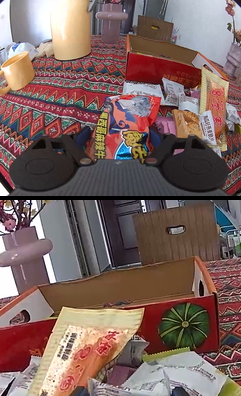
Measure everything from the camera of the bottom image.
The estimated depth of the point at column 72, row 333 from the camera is 272 mm.
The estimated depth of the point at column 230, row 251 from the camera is 1914 mm.
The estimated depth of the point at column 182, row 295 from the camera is 511 mm.
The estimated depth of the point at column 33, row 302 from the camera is 520 mm.
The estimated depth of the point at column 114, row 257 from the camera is 5004 mm.
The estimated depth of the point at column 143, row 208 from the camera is 4691 mm.
